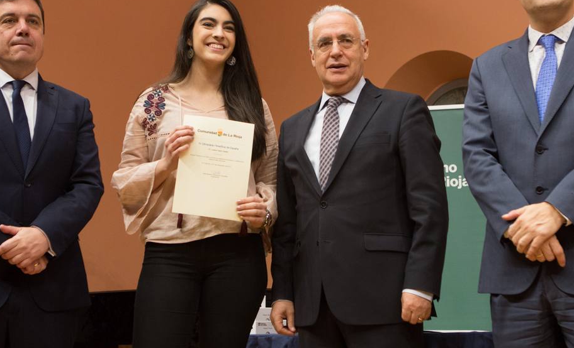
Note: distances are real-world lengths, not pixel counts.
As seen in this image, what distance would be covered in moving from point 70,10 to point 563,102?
5.35 meters

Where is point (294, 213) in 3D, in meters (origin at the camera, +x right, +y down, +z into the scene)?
(0.02, 0.12, 2.45)

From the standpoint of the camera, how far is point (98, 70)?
682 centimetres

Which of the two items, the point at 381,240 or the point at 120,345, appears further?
the point at 120,345

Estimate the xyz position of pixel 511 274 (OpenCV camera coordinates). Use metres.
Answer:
(0.56, 0.25, 2.03)

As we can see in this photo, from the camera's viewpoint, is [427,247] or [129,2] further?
[129,2]

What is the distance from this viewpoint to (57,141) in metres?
2.35

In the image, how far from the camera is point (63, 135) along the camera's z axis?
2374 mm

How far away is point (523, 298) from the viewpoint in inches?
79.1

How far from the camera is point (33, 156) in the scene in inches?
90.2

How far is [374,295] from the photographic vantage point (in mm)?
2160

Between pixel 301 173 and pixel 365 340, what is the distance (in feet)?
1.71

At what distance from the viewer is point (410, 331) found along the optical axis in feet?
7.15

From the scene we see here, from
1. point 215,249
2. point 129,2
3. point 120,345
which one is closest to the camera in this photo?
point 215,249

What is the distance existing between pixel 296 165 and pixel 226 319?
1.61 ft

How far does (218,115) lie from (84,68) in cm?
452

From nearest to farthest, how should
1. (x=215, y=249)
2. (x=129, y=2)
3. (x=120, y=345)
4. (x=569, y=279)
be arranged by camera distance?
(x=569, y=279)
(x=215, y=249)
(x=120, y=345)
(x=129, y=2)

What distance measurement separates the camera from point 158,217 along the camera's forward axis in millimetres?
2369

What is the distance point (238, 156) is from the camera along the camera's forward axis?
237 cm

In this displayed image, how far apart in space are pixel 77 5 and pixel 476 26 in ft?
10.5

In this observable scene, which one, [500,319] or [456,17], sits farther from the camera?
[456,17]

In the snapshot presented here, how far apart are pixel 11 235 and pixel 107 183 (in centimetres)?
464

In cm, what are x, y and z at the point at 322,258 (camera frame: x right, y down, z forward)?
(10, 23, 224)
